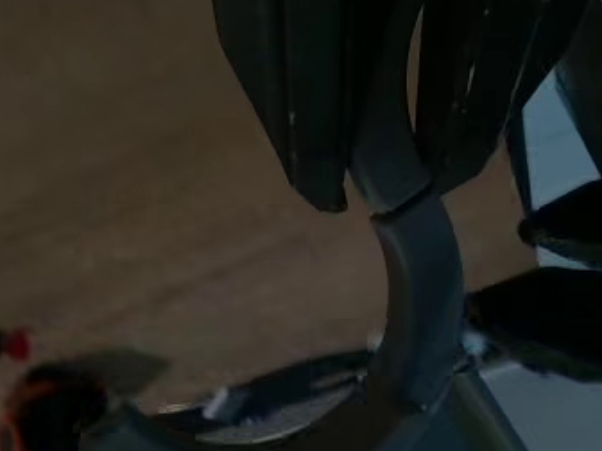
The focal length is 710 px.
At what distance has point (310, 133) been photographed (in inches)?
3.36

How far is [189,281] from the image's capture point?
0.422m

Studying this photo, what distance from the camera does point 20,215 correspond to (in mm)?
345

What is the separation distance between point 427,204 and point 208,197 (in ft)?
0.900

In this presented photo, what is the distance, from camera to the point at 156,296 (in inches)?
16.81

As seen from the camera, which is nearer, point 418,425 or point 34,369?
point 418,425

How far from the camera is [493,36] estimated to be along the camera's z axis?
0.245 ft

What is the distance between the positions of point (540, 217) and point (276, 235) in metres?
0.263

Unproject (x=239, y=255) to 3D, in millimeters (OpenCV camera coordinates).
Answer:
(-35, 17, 410)

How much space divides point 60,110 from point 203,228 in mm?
106

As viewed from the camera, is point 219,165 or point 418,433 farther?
point 219,165

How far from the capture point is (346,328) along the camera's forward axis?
50.6 centimetres

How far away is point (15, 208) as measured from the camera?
0.341 m

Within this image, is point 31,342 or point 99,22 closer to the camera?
point 99,22

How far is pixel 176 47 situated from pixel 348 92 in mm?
218

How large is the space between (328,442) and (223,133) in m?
0.240

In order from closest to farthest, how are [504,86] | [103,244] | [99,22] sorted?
[504,86] → [99,22] → [103,244]

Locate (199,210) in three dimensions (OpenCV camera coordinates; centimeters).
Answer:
(-5.1, -0.7, 37.1)

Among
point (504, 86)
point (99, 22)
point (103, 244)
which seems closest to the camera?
point (504, 86)

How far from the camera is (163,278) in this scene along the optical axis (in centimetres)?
41.3

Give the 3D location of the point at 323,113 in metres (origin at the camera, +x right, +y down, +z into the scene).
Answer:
(0.003, -0.013, 0.083)

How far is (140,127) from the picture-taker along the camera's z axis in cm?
31.6

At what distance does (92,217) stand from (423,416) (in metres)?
0.285
